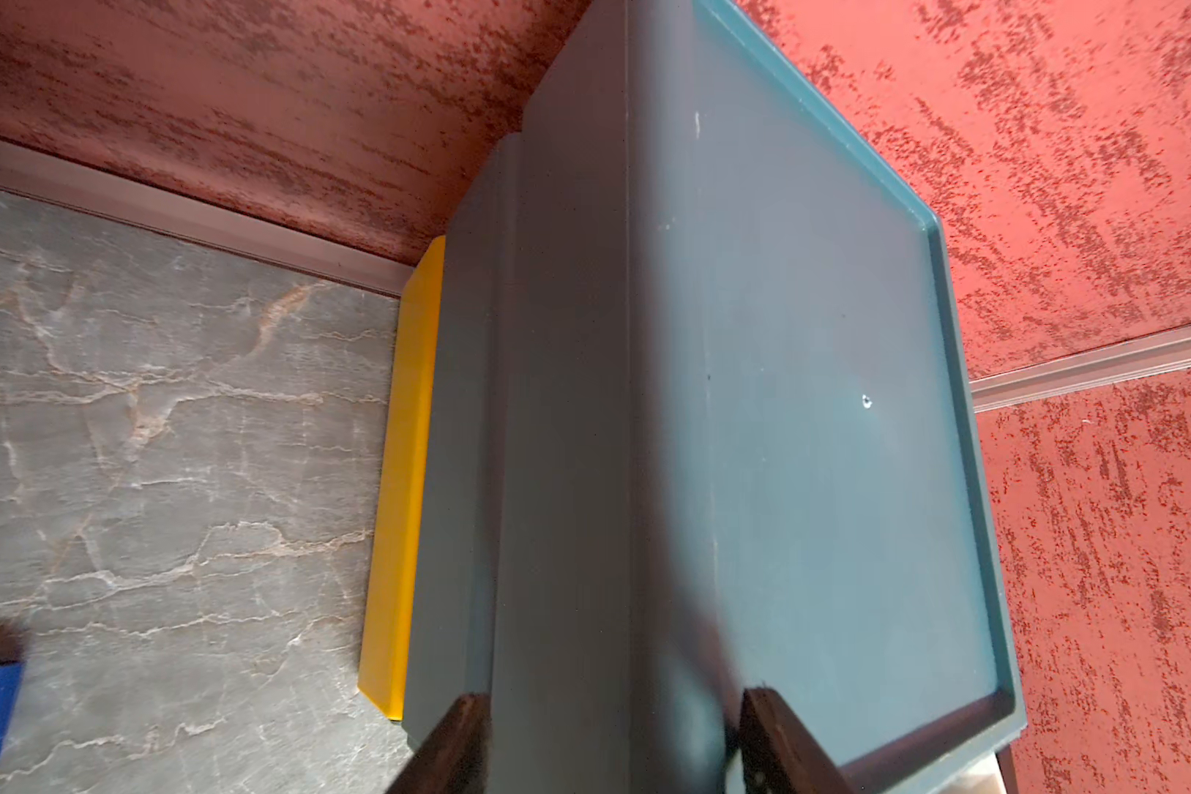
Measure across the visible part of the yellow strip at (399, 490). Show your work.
Physical size ≈ 20.0 cm
Opposite edges: (379, 708), (421, 259)
Size in the image = sqrt((421 - 379)^2 + (708 - 259)^2) = 451 px
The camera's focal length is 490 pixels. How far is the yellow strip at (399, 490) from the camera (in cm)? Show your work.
Depth = focal length * physical size / size in the image = 490 * 20.0 / 451 = 21.7 cm
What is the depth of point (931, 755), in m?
0.136
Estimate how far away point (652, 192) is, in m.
0.107
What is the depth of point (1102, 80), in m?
0.213
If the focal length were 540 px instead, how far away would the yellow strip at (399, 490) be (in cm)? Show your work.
Depth = focal length * physical size / size in the image = 540 * 20.0 / 451 = 23.9 cm
